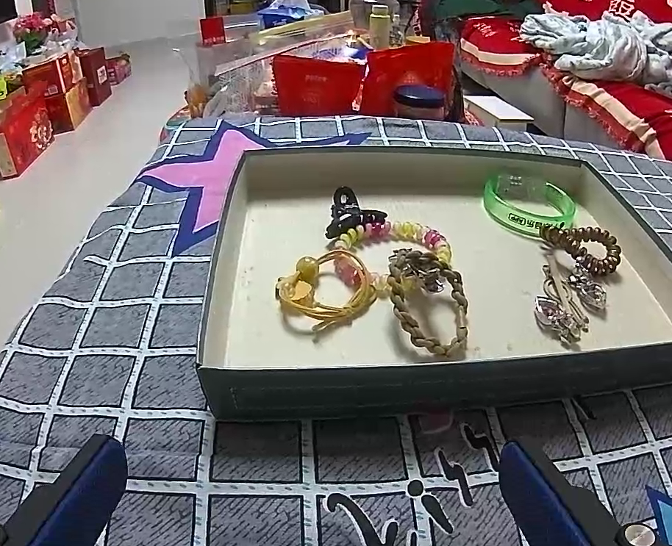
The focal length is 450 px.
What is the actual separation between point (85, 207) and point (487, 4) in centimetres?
247.9

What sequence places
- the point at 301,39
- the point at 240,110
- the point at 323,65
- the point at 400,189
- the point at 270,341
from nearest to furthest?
1. the point at 270,341
2. the point at 400,189
3. the point at 323,65
4. the point at 240,110
5. the point at 301,39

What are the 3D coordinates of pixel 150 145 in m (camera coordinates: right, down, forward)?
(-0.817, -0.584, 1.852)

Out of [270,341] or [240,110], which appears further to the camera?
[240,110]

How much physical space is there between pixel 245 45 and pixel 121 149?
1.244 m

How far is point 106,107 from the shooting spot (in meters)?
2.366

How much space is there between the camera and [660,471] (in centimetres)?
16.3

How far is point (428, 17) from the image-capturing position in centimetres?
246.4

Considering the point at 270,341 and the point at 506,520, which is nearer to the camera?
the point at 506,520

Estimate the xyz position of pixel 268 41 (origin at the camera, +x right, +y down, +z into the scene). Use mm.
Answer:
(-153, -558, 981)

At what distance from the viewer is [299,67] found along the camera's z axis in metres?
0.724

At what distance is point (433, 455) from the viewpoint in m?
0.177

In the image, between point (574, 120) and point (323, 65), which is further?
point (574, 120)

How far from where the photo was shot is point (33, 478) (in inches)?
6.12

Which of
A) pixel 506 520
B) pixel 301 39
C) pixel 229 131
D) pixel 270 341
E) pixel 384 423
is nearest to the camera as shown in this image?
pixel 506 520

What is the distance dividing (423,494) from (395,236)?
173 mm

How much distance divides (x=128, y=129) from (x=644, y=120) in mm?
2178

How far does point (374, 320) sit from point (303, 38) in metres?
0.959

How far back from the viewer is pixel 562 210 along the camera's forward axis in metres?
0.329

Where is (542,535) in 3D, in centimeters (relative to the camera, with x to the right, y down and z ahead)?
(4.3, 5.2, 7.3)

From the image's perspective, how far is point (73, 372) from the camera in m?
0.205

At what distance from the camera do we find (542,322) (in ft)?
0.766

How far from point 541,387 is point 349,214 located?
0.512 feet
